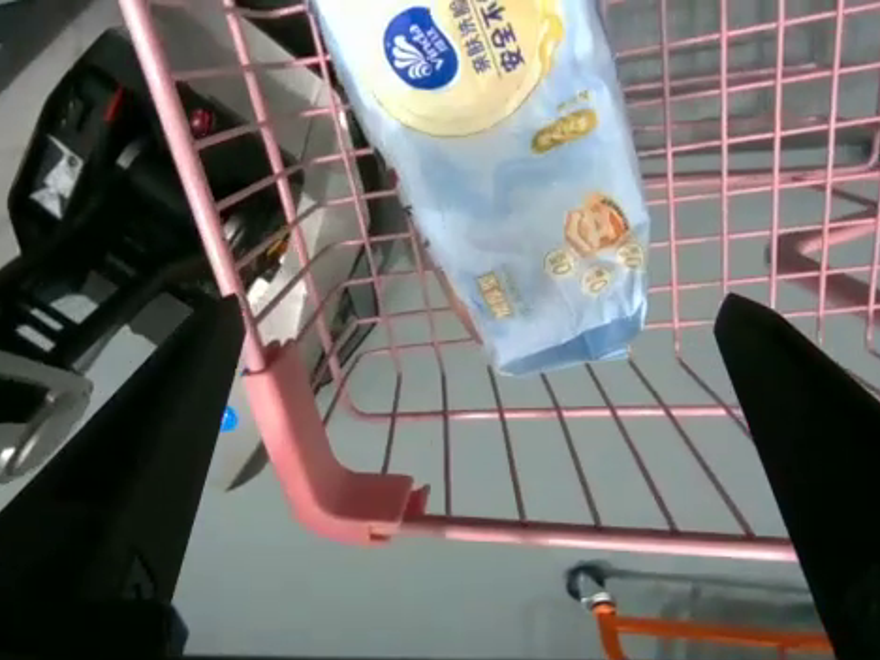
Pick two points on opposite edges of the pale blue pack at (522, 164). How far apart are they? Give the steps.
True span: about 7.9 cm
Edge pixels: (401, 196), (630, 137)
Span in the image = sqrt((630 - 401)^2 + (196 - 137)^2) = 236 px
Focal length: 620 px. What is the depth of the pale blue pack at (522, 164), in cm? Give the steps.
Depth = focal length * true span / span in the image = 620 * 7.9 / 236 = 20.8 cm
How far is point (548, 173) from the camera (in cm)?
20.7
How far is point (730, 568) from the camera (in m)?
1.226
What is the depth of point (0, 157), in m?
0.744
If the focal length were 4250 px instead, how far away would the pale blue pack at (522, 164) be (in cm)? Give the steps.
Depth = focal length * true span / span in the image = 4250 * 7.9 / 236 = 142.3 cm
